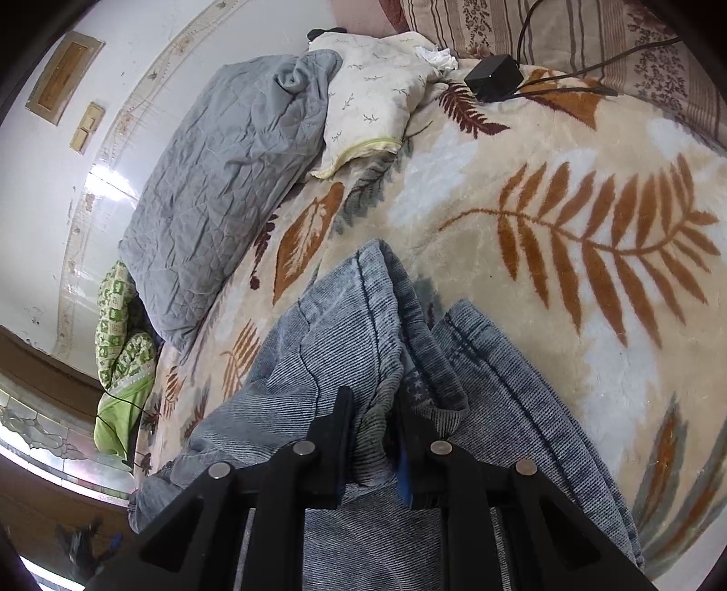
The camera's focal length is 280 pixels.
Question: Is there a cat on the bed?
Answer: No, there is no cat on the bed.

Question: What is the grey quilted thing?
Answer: A pillow or folded quilt

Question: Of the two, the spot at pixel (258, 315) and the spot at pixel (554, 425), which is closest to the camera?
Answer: The spot at pixel (554, 425)

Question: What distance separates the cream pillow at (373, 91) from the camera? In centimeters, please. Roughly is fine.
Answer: 25 cm

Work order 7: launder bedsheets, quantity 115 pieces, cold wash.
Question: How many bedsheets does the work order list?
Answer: The work order lists 115 pieces.

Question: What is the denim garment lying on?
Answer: The denim garment is lying on a beige bedsheet with a leaf print.

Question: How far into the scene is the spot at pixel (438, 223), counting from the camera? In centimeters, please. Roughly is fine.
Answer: 19 cm

